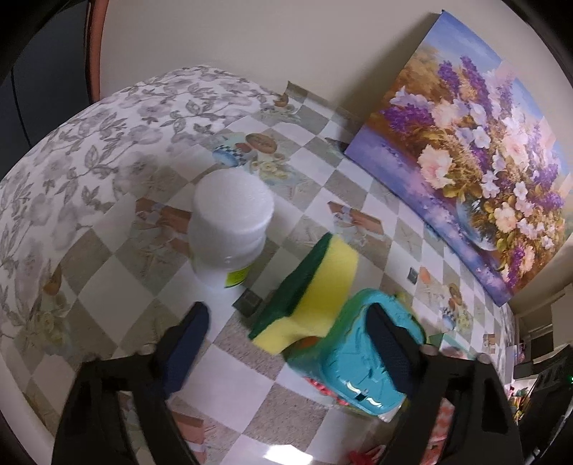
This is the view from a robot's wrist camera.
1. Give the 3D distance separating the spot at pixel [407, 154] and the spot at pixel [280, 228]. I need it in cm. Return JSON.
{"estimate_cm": 27.2}
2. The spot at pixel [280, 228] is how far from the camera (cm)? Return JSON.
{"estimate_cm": 25.2}
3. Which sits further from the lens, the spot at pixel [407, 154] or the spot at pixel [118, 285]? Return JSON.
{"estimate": "spot at pixel [407, 154]"}
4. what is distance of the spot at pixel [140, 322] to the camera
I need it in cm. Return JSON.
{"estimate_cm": 15.6}
